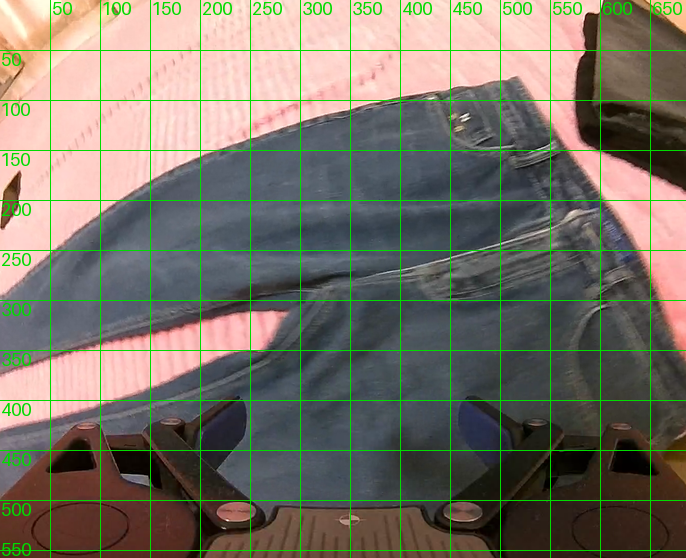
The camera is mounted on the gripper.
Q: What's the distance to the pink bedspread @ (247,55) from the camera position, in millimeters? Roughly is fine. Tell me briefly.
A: Looks like 496 mm.
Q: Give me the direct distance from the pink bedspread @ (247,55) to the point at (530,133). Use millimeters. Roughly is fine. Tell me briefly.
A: 429 mm or so.
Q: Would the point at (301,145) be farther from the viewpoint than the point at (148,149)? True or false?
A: false
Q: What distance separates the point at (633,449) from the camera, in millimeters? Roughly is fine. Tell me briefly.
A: Somewhere near 61 mm.
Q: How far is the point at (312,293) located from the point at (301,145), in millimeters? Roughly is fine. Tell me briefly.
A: It's about 182 mm.
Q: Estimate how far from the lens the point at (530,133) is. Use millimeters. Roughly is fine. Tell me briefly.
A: Around 310 mm.
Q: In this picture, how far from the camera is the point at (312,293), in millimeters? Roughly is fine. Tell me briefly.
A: Around 302 mm.
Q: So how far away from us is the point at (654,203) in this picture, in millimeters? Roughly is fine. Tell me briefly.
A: It's roughly 274 mm from the lens.
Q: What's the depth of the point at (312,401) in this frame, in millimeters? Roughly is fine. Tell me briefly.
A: Around 274 mm.
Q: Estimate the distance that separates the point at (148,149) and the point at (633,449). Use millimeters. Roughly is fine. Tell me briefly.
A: I'd say 573 mm.
